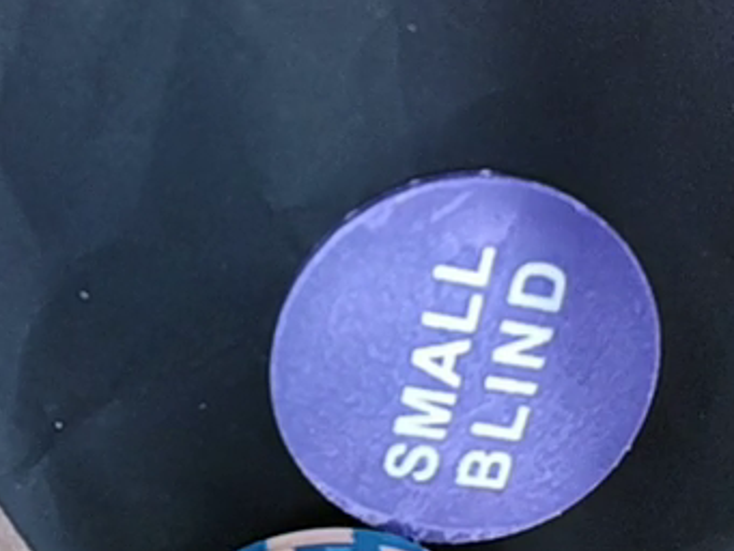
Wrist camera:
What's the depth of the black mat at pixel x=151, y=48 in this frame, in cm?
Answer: 7.1
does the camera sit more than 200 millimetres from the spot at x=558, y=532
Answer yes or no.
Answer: No
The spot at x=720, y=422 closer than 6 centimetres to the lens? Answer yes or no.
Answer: No
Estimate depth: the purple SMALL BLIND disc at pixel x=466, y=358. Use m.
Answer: 0.081
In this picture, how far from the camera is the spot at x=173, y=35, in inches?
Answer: 2.8
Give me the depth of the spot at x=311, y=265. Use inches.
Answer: 3.0
